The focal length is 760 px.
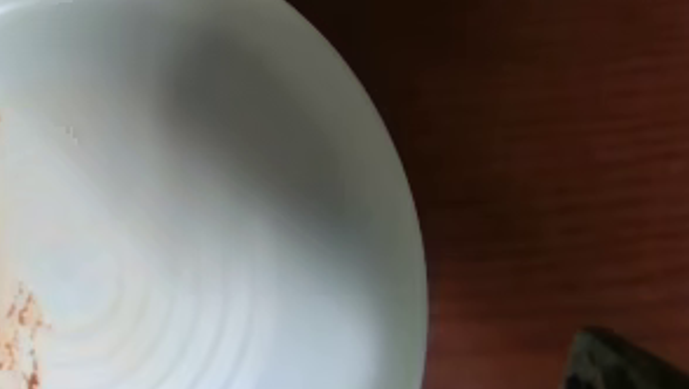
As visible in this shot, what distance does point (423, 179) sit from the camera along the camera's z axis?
0.231 meters

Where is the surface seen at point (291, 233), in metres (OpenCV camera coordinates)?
(-0.015, 0.010, 0.211)

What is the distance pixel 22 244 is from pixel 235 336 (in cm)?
6.7

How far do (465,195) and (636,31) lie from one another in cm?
7.2

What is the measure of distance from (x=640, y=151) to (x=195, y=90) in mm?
129

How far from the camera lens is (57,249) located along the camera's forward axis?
8.29 inches

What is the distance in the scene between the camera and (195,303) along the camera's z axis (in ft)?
0.695

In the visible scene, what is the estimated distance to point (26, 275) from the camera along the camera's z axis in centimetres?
20.9

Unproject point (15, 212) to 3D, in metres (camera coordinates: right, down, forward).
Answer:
(-0.095, 0.006, 0.210)

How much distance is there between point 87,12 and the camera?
0.669 ft

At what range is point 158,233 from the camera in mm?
213

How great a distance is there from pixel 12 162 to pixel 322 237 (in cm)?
9.2

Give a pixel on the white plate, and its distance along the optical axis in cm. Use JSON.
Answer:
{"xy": [137, 235], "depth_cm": 21.3}

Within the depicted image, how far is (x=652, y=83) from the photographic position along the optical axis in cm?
24.3

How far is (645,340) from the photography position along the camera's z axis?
23.3 cm
